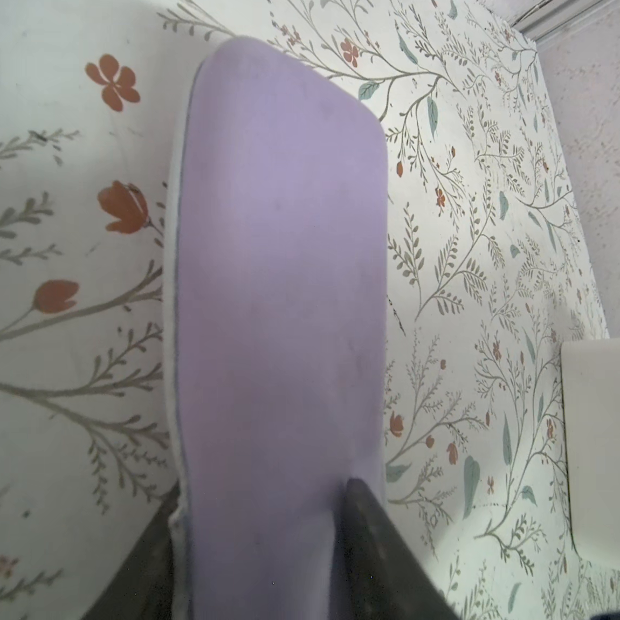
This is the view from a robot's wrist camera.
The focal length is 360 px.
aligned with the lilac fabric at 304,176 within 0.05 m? no
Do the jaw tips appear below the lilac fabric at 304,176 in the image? Yes.
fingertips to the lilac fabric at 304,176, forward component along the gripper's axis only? Around 2.4 in to go.
